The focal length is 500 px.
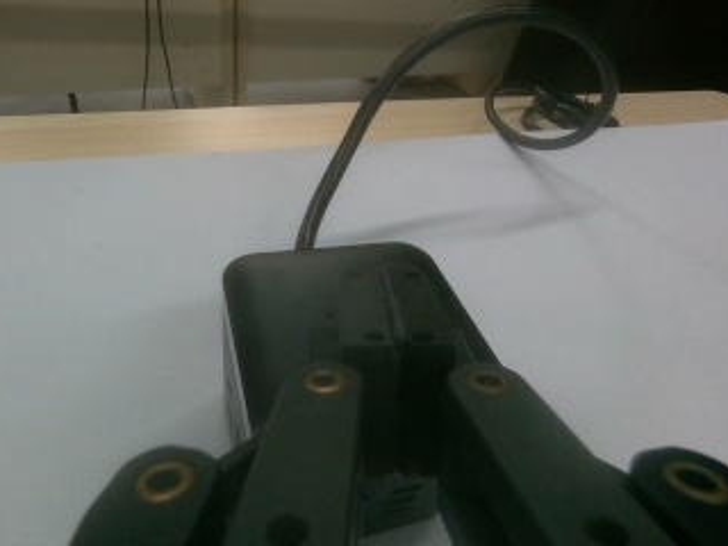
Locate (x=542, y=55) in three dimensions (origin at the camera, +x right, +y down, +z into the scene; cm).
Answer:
(50.4, -61.8, 143.4)

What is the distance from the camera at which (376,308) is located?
3.62 inches

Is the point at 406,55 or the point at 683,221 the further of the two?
the point at 683,221

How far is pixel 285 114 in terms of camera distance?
0.369 meters

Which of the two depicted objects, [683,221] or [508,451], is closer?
[508,451]

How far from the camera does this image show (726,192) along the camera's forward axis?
0.344 meters

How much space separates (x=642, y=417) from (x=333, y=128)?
0.268m

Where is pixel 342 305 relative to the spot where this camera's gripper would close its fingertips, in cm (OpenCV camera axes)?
(-0.6, -0.1, -2.1)

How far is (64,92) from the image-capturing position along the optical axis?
3.857ft

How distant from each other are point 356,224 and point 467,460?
0.611 feet

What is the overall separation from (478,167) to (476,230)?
2.70 inches

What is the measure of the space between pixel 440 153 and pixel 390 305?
0.794ft

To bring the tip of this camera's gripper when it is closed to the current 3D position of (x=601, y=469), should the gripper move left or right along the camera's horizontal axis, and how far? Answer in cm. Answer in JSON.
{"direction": "right", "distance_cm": 2.5}

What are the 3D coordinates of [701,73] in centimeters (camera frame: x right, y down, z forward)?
(75.0, -44.4, 114.6)

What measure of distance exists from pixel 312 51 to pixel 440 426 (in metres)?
1.467

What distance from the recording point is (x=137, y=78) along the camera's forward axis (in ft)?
4.000

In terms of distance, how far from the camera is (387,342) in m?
0.081

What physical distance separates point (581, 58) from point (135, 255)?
140.5cm

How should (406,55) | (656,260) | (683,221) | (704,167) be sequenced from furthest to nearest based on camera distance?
(704,167) → (683,221) → (656,260) → (406,55)

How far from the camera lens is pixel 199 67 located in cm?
127.5

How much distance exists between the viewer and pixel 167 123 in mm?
333

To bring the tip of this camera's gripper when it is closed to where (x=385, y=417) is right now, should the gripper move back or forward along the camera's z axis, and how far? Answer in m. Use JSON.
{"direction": "back", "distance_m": 0.034}

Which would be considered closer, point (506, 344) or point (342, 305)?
point (342, 305)

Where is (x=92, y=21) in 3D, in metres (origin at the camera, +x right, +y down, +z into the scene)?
(-0.633, -0.586, 1.101)

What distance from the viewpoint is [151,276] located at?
19.9 centimetres

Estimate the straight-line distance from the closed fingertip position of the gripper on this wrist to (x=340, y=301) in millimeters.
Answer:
20

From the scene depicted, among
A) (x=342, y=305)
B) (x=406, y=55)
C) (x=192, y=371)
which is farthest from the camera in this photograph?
(x=406, y=55)
